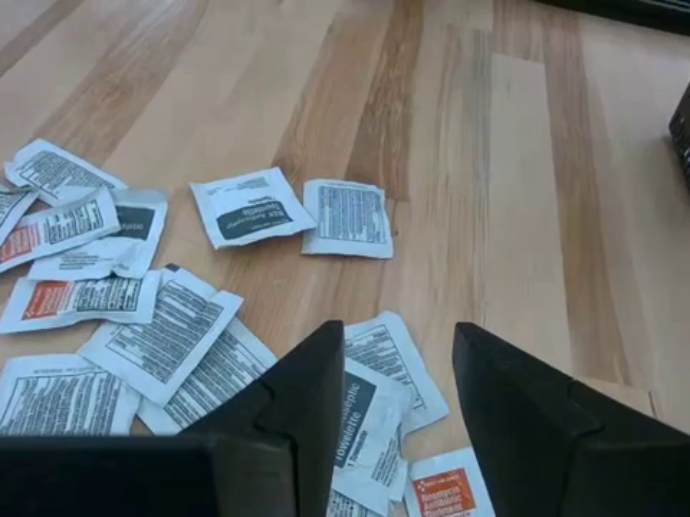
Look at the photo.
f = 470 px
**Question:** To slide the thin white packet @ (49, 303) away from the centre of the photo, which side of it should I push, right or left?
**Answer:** right

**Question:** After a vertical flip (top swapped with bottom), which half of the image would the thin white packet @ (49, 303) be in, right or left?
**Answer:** left

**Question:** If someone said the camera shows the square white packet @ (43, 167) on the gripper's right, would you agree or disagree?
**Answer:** disagree

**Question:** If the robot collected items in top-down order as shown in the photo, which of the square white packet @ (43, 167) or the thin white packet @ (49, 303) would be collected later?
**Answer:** the thin white packet

